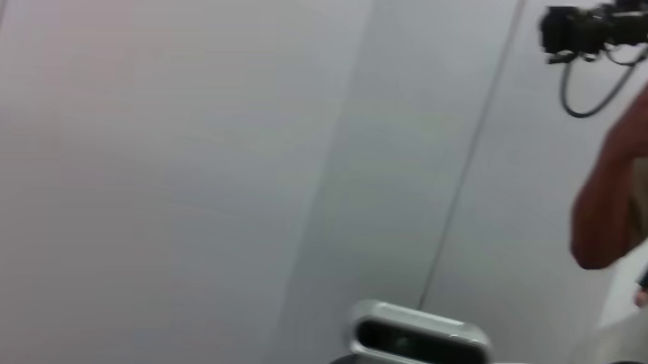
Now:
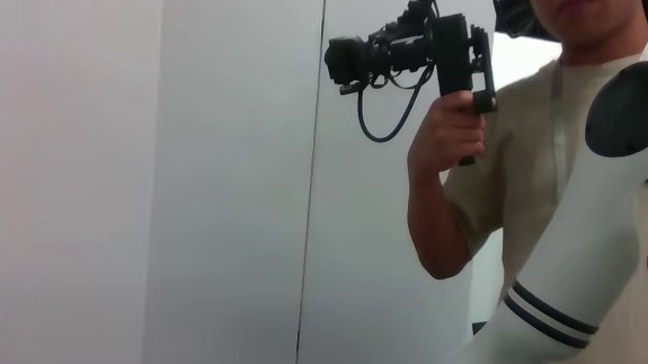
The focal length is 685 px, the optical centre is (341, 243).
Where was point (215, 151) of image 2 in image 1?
[385, 104]
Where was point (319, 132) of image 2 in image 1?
[490, 106]
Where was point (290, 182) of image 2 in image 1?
[449, 149]
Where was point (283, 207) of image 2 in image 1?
[437, 173]
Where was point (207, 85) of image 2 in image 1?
[393, 39]
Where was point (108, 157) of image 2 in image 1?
[305, 76]
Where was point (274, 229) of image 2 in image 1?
[423, 192]
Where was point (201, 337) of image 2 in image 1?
[331, 277]
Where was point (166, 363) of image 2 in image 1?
[294, 293]
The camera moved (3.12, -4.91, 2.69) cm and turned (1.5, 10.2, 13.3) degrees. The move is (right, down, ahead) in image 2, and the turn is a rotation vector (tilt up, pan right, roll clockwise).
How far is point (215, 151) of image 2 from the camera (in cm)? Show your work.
Same point in image 1: (385, 104)
Lens distortion: small
With the camera's turn undone = (385, 104) rotated by (-1.5, -10.2, -13.3) degrees = (232, 129)
Disparity in y = 129 - 151 = -22 px
Pixels from centre = 129 - 243 = -114 px
Depth = (focal length × move down - pixels from centre × move ahead) / disparity = (685 × (-4.91) - (-114) × 2.69) / (-22) = (-3363.35 - (-306.66)) / (-22) = -3056.69 / (-22) = 138.9 cm
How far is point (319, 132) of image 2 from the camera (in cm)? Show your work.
Same point in image 1: (490, 106)
Lens distortion: small
With the camera's turn undone = (490, 106) rotated by (-1.5, -10.2, -13.3) degrees = (334, 111)
Disparity in y = 111 - 132 = -21 px
Pixels from centre = 111 - 243 = -132 px
Depth = (focal length × move down - pixels from centre × move ahead) / disparity = (685 × (-4.91) - (-132) × 2.69) / (-21) = (-3363.35 - (-355.08)) / (-21) = -3008.27 / (-21) = 143.3 cm
